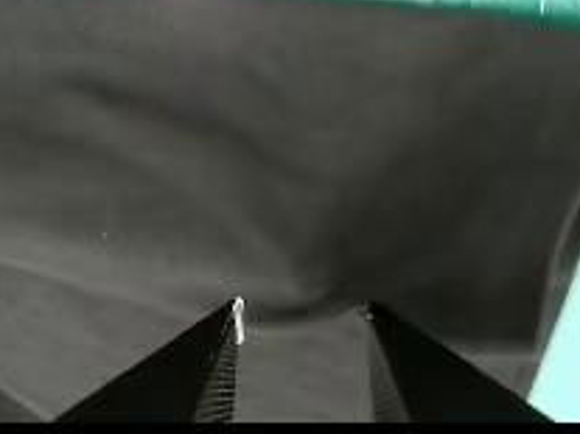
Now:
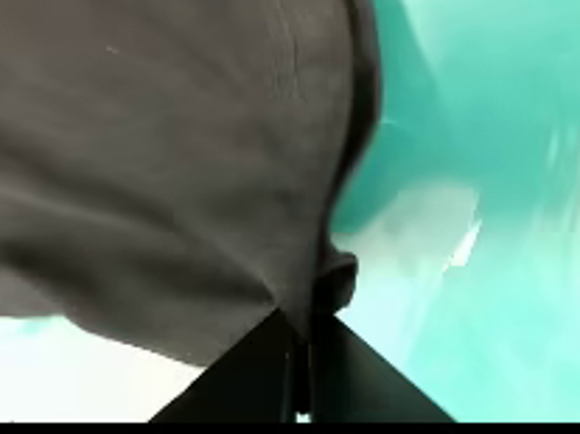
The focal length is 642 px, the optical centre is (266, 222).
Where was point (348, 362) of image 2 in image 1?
on the gripper
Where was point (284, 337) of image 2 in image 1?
on the gripper
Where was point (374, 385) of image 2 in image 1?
on the gripper
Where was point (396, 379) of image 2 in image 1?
on the gripper
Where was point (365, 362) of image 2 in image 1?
on the gripper
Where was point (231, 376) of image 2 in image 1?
on the gripper
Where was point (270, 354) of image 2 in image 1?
on the gripper
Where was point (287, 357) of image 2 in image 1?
on the gripper
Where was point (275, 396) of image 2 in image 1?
on the gripper
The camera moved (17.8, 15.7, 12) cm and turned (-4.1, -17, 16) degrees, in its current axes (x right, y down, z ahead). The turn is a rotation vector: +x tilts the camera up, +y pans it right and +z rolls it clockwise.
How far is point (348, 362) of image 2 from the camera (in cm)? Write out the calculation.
Same point in image 1: it moves with the camera, so can't triangulate
Estimated depth: about 12.7 cm
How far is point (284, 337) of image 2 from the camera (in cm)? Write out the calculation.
Same point in image 1: it moves with the camera, so can't triangulate
Estimated depth: about 14.0 cm
